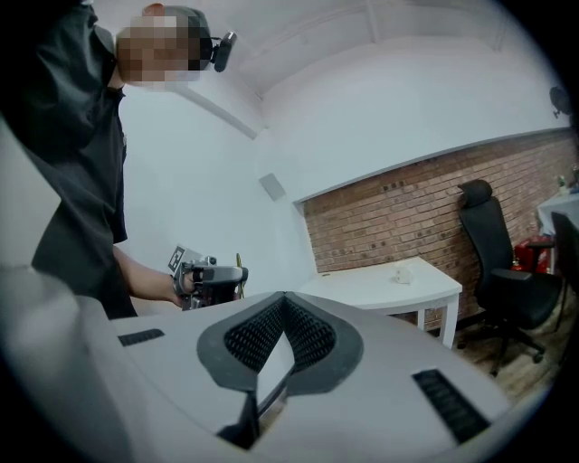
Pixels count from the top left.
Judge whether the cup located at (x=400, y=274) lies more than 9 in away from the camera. yes
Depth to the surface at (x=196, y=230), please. 23.2 in
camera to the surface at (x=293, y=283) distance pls 40.4 in
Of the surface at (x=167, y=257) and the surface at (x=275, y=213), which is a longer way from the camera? the surface at (x=275, y=213)
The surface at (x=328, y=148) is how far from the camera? 39.9 in
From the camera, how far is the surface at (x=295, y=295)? 3.9 in
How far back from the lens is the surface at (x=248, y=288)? 29.4 in
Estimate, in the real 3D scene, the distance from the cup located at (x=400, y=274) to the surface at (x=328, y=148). 40.2 in
